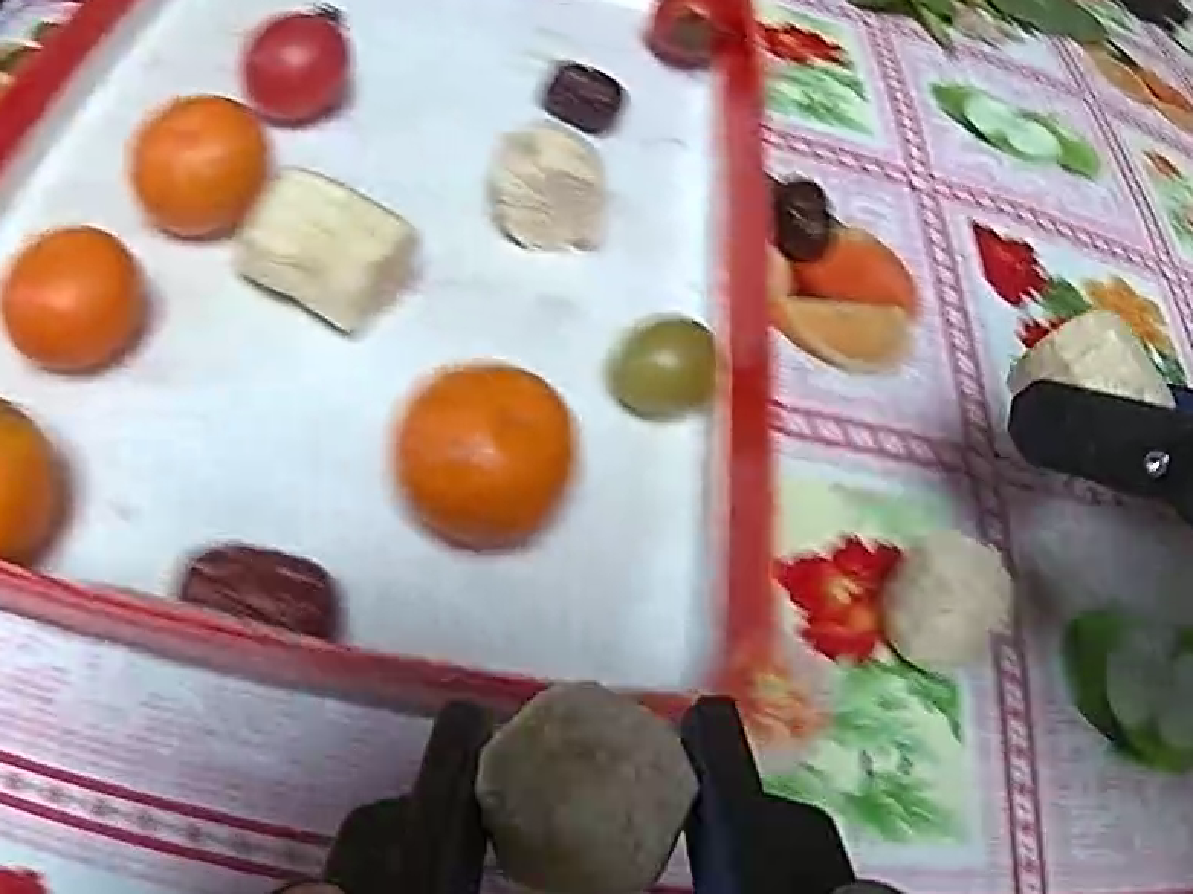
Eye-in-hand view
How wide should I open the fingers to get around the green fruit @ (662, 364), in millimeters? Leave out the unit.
26
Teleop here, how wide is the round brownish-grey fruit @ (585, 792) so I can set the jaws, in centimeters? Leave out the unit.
2.4
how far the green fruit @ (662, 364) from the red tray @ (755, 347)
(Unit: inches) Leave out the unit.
0.9
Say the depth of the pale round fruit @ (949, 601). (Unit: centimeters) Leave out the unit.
19.1
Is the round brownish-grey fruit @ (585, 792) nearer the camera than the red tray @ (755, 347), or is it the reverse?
round brownish-grey fruit
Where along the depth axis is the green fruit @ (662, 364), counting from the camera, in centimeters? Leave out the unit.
21.0
